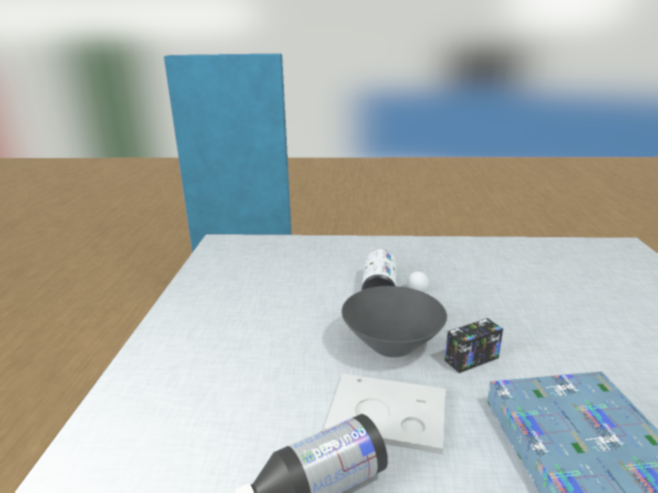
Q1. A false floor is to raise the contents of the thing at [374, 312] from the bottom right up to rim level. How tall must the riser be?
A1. roughly 5.9cm

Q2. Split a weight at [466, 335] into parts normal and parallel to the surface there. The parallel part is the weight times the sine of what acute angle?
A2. roughly 1°

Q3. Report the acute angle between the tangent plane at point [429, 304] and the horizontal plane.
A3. roughly 57°

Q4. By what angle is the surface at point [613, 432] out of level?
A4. roughly 0°

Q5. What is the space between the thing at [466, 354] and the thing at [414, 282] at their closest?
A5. roughly 18.4cm

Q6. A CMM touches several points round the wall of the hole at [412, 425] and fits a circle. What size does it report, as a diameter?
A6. roughly 3.2cm

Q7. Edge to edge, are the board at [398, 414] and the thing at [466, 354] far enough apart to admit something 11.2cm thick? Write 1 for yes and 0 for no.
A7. 0

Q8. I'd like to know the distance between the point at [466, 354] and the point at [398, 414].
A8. roughly 15.4cm

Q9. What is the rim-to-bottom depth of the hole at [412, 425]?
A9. roughly 0.6cm

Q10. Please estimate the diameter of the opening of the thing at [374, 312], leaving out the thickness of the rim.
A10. roughly 16.7cm

